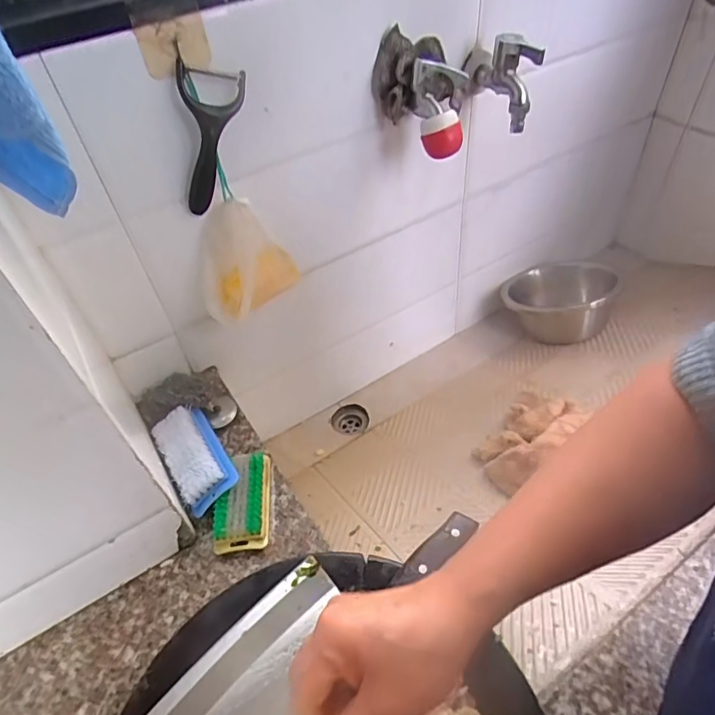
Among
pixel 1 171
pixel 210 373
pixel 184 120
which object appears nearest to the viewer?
pixel 1 171

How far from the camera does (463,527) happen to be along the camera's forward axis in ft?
1.392

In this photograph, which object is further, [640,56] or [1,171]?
[640,56]

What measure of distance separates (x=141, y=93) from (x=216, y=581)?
0.440 meters

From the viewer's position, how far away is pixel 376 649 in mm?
264

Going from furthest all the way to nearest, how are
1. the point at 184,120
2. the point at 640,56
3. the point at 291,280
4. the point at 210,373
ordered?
the point at 640,56
the point at 210,373
the point at 291,280
the point at 184,120

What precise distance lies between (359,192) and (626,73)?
0.466 metres

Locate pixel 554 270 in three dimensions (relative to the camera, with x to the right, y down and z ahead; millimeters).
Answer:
(332, -146, 847)

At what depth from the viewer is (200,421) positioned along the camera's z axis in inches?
22.09

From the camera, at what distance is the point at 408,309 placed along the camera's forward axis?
79.4 cm

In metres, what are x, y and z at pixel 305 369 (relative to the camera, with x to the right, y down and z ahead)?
(-0.078, 0.018, 0.754)

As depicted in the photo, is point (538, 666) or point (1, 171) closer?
point (1, 171)

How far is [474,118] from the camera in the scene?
2.062 ft

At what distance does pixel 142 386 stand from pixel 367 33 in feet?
1.502

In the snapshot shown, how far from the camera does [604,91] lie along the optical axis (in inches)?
30.36

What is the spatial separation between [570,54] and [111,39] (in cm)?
48.9

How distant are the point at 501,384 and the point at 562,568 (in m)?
0.504

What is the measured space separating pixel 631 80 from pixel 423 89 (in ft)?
1.637

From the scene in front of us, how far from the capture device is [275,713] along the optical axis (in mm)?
373

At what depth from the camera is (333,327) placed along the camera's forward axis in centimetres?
72.8

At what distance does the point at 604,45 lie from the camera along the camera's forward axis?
2.060 feet

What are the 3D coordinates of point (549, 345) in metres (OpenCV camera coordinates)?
(0.318, -0.020, 0.832)

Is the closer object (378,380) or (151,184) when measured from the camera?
(151,184)
